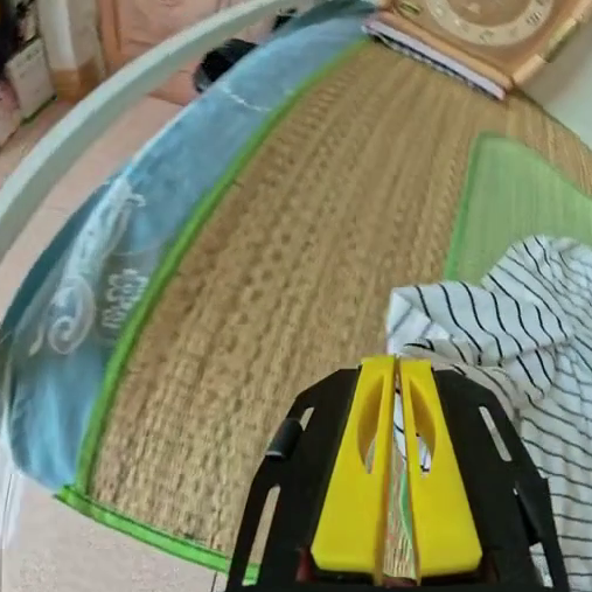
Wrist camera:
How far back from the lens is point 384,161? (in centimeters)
39.3 cm, roughly.

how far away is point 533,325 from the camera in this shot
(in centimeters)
Roughly 30.5 cm.

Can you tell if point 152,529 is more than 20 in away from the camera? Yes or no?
no

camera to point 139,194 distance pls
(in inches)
The depth is 12.7 in.

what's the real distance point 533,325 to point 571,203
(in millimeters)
About 351 mm, straight-line.

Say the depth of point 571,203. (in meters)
Roughly 0.459 m.

